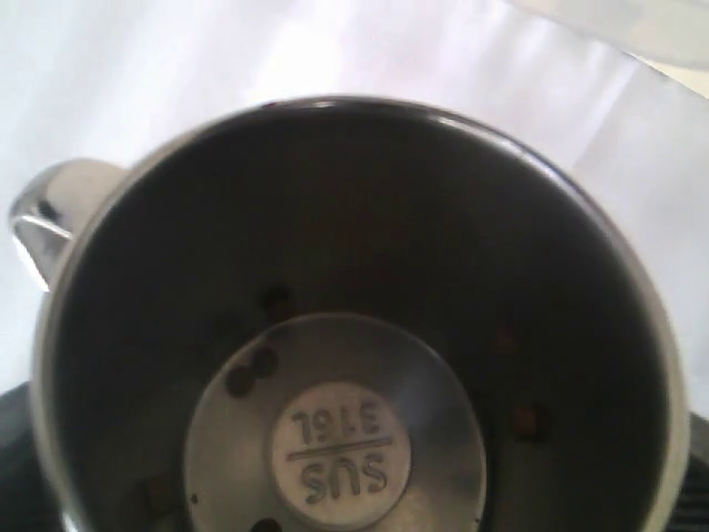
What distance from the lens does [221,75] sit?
0.505 m

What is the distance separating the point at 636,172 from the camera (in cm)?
49.6

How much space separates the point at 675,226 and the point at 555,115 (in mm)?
148

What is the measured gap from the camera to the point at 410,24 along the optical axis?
1.620 ft

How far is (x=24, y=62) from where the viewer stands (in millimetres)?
517

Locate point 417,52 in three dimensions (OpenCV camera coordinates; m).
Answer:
(0.058, -0.170, 0.494)

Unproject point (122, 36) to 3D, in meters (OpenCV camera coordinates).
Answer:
(-0.213, -0.190, 0.510)

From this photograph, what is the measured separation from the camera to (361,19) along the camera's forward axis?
1.622 feet

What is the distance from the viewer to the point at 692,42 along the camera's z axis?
1.607 feet

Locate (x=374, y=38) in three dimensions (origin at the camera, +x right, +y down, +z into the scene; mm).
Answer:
(20, -183, 495)

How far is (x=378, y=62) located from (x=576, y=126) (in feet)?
0.616

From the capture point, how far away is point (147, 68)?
510mm

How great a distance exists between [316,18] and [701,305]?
0.439m

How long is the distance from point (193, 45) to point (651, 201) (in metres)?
0.441

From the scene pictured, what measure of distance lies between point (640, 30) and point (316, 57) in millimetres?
291

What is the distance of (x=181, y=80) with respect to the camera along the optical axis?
0.508m

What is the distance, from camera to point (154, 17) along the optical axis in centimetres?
50.6

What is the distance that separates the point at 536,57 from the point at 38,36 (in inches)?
18.12
